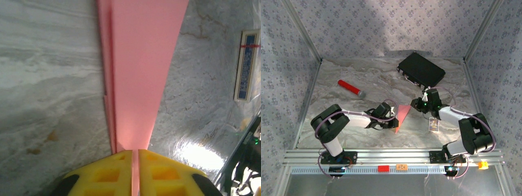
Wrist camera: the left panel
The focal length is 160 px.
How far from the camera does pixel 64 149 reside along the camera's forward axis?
6.8cm

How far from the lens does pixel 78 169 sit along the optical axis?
68mm

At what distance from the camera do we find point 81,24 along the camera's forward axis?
2.51 inches

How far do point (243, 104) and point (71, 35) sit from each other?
28.3 cm

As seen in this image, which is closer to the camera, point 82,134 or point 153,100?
point 82,134

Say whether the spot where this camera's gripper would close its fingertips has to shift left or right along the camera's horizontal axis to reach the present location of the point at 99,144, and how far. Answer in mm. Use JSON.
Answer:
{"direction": "left", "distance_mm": 18}

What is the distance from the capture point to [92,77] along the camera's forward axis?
0.233 ft

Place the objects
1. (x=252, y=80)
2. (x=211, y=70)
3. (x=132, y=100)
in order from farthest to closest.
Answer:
(x=252, y=80) > (x=211, y=70) > (x=132, y=100)

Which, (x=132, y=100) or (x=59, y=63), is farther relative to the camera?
(x=132, y=100)

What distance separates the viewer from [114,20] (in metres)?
0.075

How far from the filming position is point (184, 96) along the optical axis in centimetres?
12.8

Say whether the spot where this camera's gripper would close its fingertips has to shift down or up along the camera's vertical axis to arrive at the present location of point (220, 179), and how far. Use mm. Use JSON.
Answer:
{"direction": "down", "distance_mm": 89}

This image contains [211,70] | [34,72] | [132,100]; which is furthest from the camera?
[211,70]

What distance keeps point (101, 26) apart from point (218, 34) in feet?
0.422

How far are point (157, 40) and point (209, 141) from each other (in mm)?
140

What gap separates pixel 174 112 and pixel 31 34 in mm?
99

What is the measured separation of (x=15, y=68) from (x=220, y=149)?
24.0 cm

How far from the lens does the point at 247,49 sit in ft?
0.634

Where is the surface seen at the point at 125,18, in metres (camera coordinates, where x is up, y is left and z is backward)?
(0.039, 0.003, -0.079)

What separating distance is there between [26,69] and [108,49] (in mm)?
35

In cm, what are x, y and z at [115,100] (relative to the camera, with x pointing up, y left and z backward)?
(-0.1, 0.9, -8.1)

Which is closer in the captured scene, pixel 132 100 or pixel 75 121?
pixel 75 121

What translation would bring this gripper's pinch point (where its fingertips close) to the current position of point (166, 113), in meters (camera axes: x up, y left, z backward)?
(0.024, -0.023, -0.022)

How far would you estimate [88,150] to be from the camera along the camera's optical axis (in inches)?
2.99

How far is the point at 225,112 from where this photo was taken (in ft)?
0.667

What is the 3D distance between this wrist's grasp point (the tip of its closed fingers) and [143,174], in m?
0.031

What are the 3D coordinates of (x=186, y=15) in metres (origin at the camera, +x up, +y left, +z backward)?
(0.058, -0.037, -0.110)
